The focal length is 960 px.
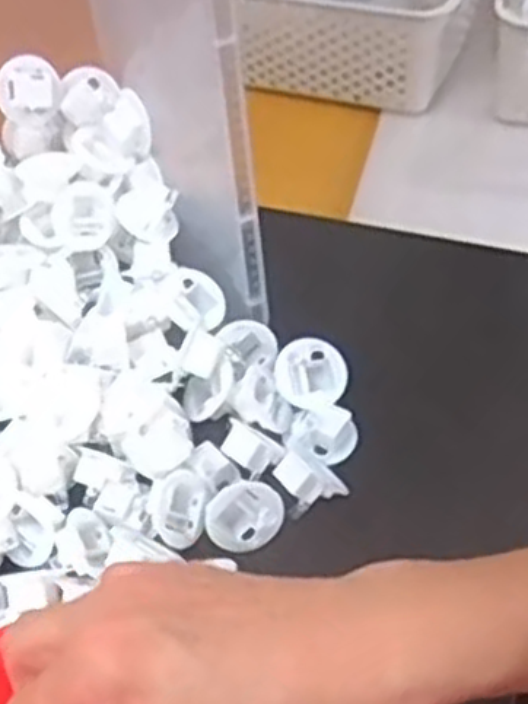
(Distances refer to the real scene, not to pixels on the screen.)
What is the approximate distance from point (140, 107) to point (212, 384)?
5.98 inches

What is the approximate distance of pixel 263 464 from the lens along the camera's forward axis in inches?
16.79

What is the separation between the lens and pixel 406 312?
0.49 meters

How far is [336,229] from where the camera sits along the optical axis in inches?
21.08

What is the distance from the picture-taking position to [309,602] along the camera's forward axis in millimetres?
287

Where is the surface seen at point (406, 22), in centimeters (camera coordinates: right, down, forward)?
(12.5, -29.3, 94.3)

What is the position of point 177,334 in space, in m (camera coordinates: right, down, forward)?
(-0.042, -0.007, 0.460)

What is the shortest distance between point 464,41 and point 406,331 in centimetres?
66.0

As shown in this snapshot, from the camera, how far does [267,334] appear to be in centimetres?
46.1

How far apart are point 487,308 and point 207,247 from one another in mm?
144

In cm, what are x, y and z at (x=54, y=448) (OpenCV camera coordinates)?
(-9.1, 4.2, 40.8)

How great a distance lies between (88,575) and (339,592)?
0.13 metres

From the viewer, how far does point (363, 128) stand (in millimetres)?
1025

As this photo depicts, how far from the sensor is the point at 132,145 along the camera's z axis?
0.51m

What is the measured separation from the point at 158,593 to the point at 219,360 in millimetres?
168

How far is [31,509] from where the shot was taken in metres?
0.40

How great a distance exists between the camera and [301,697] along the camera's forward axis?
10.42 inches
